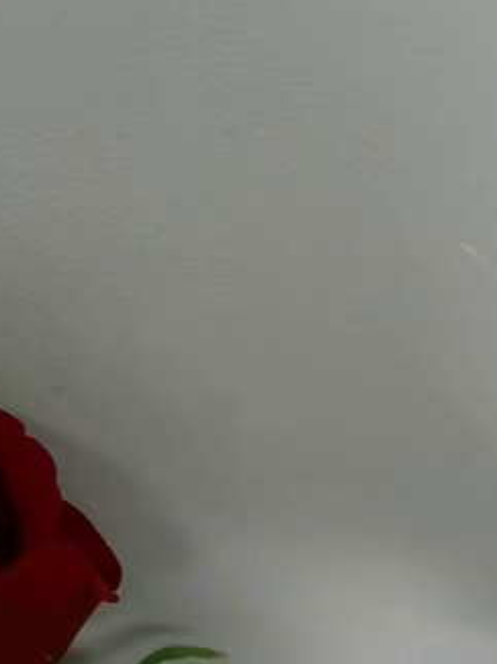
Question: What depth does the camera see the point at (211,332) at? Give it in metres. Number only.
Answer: 0.111

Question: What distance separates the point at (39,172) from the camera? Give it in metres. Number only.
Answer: 0.106

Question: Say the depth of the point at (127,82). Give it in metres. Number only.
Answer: 0.103

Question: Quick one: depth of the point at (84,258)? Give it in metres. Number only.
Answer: 0.109

